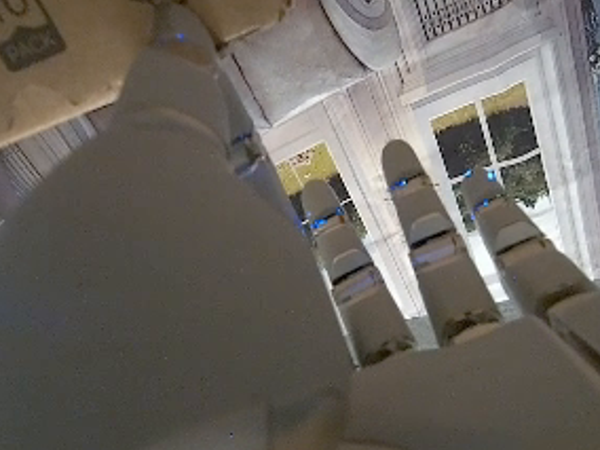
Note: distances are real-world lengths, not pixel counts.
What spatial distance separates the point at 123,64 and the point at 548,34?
2.584 ft

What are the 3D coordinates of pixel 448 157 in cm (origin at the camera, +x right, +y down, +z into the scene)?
(28.0, -11.5, 85.7)

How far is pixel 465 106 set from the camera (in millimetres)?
802

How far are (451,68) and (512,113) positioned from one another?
13.4cm

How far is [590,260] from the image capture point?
92.4 cm

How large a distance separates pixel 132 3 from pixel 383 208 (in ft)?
2.77

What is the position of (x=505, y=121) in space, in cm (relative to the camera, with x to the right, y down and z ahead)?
(36.5, -16.7, 80.5)

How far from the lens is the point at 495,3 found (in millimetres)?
718

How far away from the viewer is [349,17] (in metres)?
0.76

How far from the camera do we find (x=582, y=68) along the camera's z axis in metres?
0.75

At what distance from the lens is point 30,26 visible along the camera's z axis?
0.13 metres

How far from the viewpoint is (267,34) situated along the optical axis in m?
0.78

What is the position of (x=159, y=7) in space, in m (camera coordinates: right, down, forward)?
(-0.037, -0.053, 0.129)

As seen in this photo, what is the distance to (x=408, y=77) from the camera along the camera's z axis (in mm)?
791

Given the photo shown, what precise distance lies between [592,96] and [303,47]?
49.8 centimetres

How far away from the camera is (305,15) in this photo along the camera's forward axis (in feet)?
2.51
